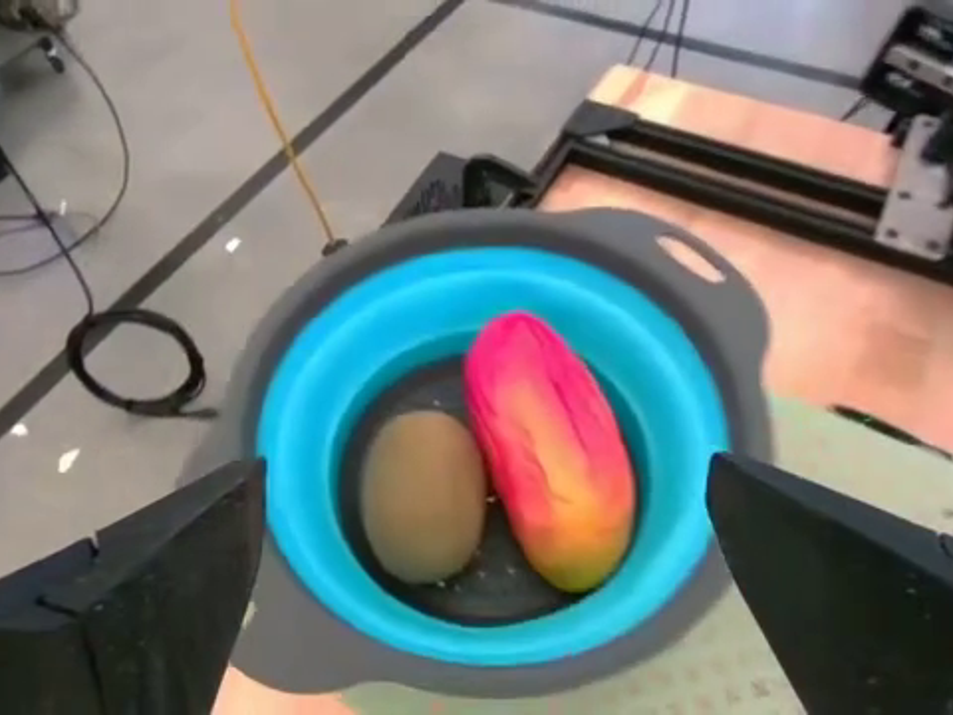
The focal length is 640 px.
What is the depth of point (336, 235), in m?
1.81
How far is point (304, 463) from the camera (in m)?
0.26
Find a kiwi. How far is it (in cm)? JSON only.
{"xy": [423, 487], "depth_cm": 25.0}
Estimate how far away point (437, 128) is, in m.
2.05
